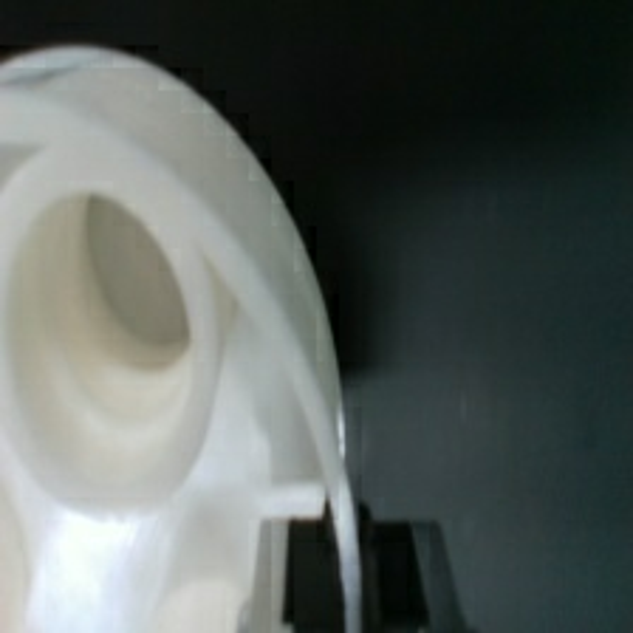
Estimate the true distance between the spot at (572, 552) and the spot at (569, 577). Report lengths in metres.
approx 0.005 metres
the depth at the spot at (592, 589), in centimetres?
Somewhere near 12.4 centimetres.
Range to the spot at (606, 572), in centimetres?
Maybe 12.3 centimetres.
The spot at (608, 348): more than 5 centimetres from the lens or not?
yes
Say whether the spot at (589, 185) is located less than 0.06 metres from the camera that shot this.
no
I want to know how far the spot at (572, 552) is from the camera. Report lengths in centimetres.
The depth is 12.1 centimetres.
